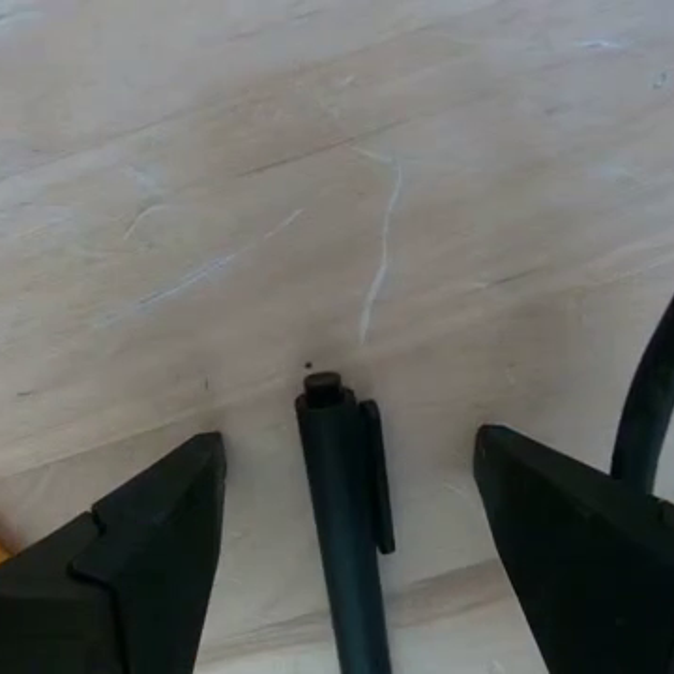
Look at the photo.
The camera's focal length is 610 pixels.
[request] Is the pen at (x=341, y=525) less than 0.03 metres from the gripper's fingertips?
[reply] yep
